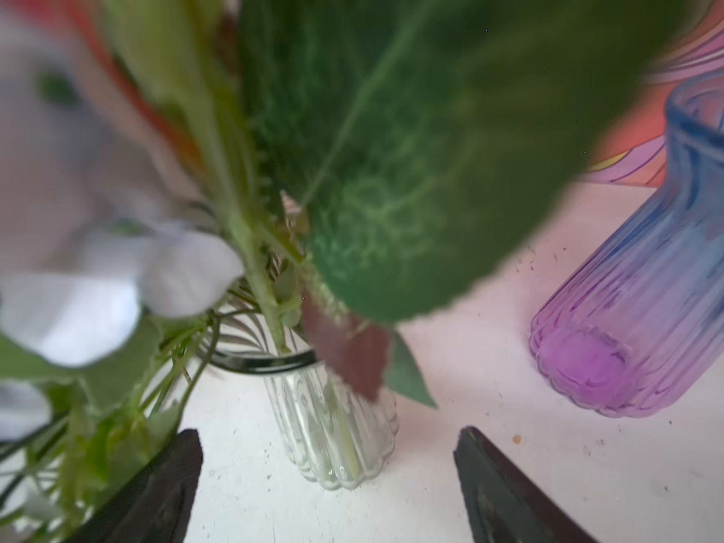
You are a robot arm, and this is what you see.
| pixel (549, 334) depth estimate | 321 millimeters |
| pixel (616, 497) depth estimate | 251 millimeters |
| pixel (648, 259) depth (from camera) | 214 millimeters |
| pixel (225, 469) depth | 267 millimeters |
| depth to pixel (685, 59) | 410 millimeters |
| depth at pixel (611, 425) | 283 millimeters |
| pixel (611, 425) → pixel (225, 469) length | 339 millimeters |
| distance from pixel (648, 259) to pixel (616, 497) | 169 millimeters |
